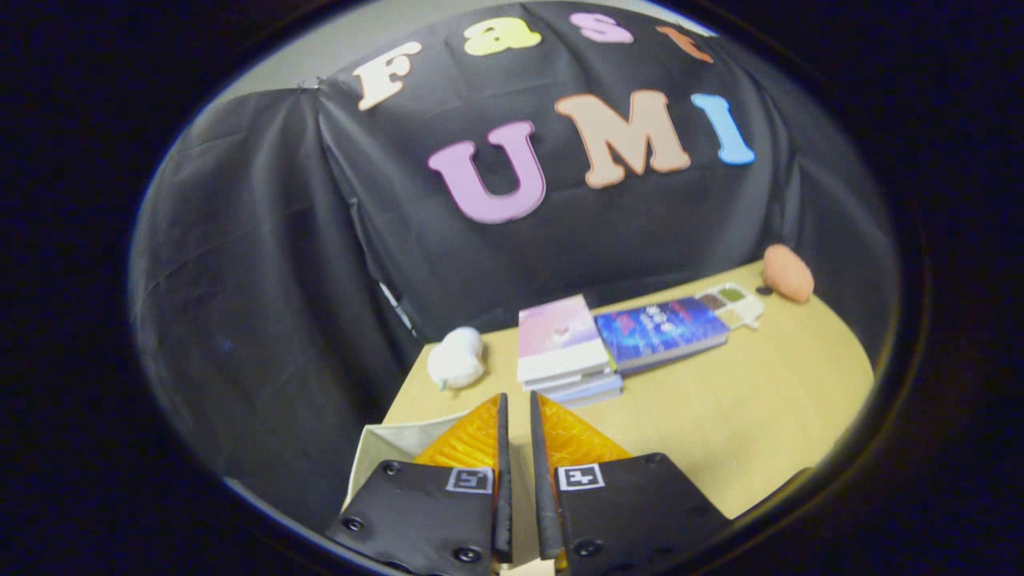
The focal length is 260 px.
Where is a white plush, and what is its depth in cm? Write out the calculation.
Position in the image: (456, 358)
Endpoints: (427, 360), (482, 356)
Span in the image = sqrt((482 - 427)^2 + (360 - 356)^2) = 55 px
True span ≈ 12.2 cm
Distance = focal length * true span / span in the image = 260 * 12.2 / 55 = 57.7 cm
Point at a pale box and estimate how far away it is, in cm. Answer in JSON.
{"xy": [392, 448], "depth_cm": 31.8}
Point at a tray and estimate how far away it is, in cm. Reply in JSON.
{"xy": [732, 304], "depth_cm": 50.1}
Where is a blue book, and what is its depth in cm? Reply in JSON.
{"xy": [660, 330], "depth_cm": 47.2}
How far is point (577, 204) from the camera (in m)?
0.684
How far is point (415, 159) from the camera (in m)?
0.634
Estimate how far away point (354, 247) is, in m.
0.718
